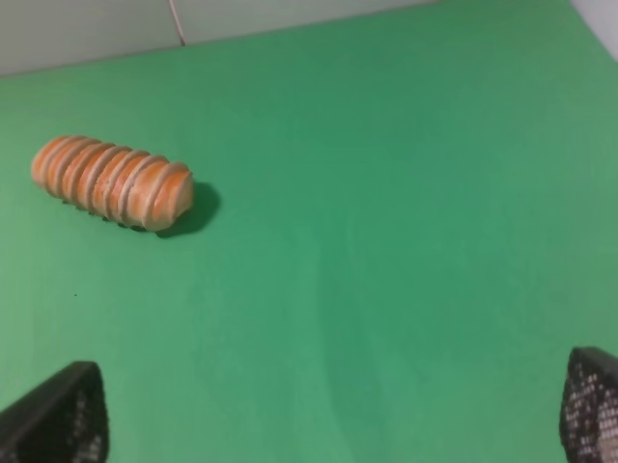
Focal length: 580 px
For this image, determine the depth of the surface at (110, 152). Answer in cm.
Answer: 46.2 centimetres
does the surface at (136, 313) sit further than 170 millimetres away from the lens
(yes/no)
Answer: yes
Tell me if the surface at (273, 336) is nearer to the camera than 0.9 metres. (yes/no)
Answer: yes
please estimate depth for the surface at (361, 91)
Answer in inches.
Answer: 21.8 inches
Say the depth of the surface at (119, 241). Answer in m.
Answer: 0.463 metres
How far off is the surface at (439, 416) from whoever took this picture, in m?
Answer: 0.346 metres
